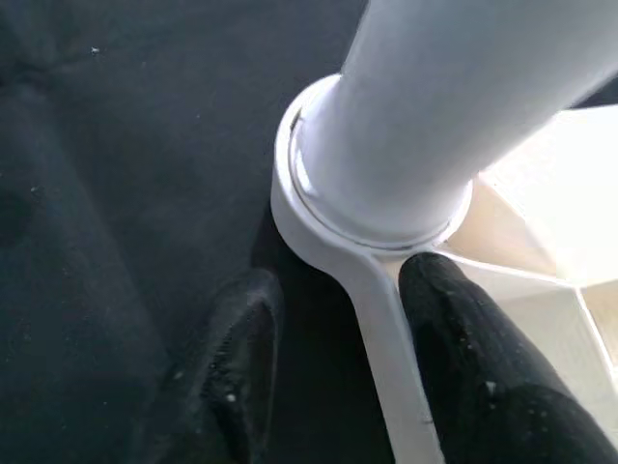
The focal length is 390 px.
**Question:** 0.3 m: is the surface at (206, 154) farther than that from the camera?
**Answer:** no

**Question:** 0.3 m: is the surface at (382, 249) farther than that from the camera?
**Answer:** no

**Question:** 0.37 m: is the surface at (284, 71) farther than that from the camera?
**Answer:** no

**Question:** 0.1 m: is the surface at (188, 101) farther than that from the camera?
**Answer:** yes

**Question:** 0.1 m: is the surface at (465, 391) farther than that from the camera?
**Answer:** no

